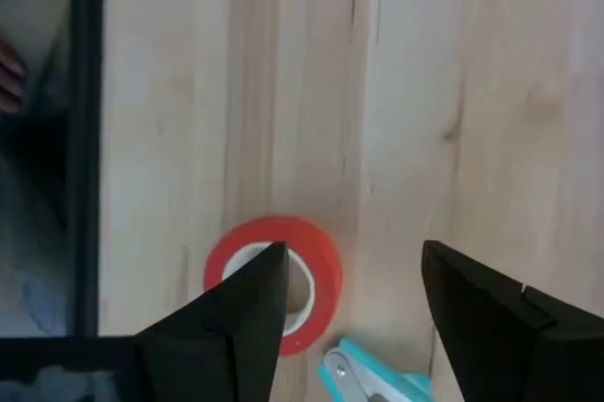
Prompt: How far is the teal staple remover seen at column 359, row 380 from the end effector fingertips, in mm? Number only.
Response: 91

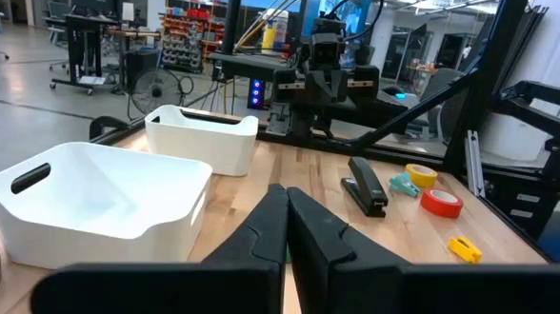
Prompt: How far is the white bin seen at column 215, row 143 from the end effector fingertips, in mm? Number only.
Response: 412

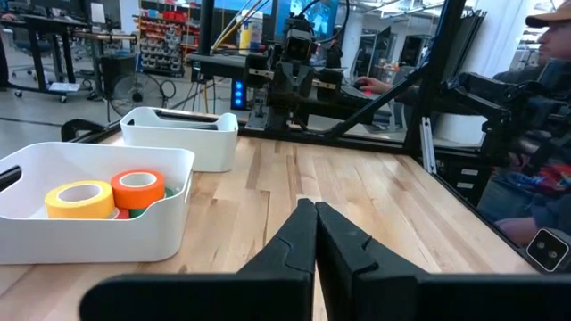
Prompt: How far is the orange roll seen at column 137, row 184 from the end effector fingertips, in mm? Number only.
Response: 320

